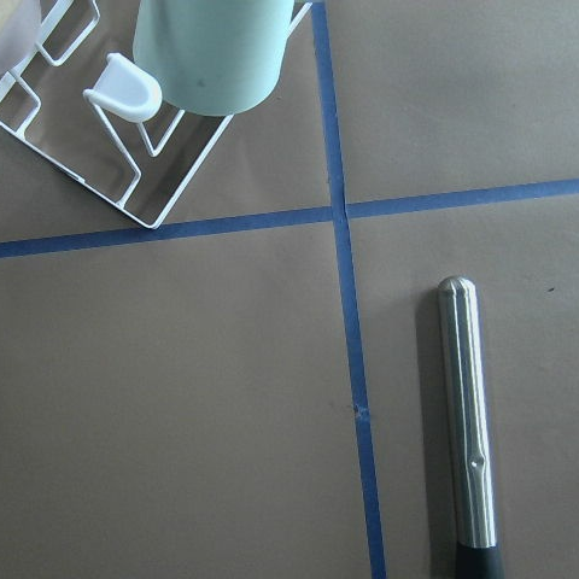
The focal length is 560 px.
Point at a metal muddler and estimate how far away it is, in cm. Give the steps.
Position in the image: (478, 555)
Endpoints: (450, 429), (486, 427)
Size in the image = sqrt((486 - 450)^2 + (429 - 427)^2) = 36 px
True size: about 2.2 cm
Depth = focal length * true size / size in the image = 560 * 2.2 / 36 = 34.2 cm
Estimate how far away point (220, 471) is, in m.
0.370
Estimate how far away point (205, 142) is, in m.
0.363
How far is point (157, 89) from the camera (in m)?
0.209
